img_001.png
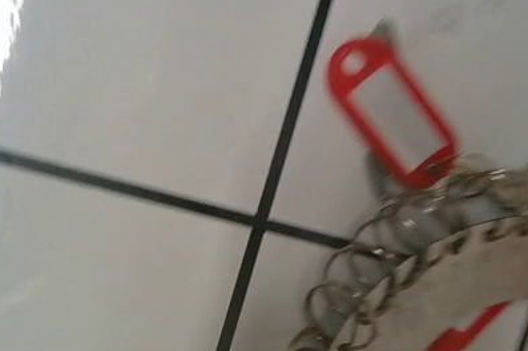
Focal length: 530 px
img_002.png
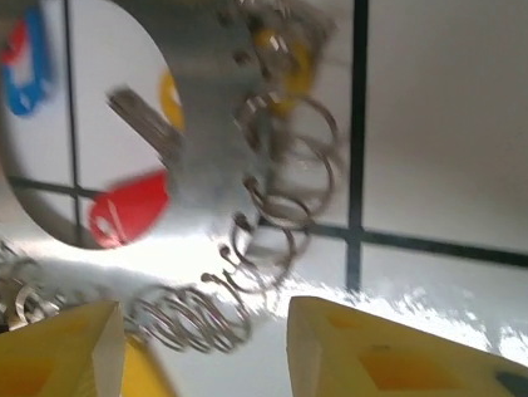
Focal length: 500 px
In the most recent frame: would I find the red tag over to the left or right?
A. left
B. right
A
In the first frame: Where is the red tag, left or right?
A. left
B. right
B
